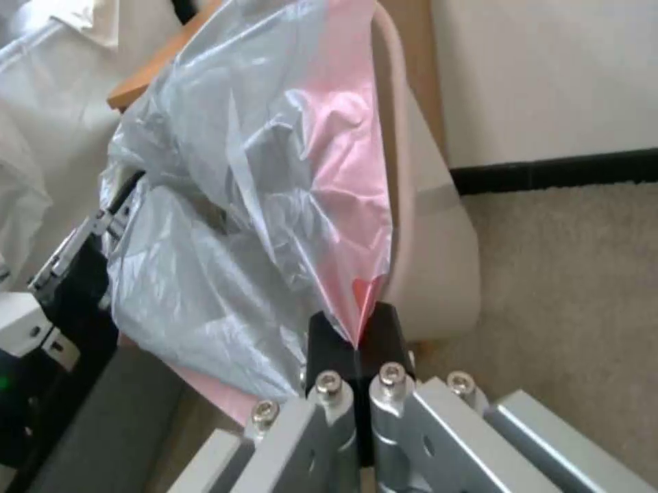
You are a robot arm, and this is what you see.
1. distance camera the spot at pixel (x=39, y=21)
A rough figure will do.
About 50 centimeters.
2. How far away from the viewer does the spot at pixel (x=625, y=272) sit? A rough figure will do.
About 56 centimeters.
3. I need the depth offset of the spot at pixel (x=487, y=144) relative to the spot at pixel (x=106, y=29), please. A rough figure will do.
The spot at pixel (x=487, y=144) is 16 centimeters farther back.
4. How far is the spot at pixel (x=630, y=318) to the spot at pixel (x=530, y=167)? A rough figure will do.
Just about 27 centimeters.
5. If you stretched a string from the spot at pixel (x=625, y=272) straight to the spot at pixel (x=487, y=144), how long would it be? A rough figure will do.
29 centimeters
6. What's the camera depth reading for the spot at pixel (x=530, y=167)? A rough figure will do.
Around 68 centimeters.
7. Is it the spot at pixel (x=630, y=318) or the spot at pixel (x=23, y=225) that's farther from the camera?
The spot at pixel (x=630, y=318) is further away.
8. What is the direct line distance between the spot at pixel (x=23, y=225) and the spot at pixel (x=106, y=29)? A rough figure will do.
That's roughly 27 centimeters.
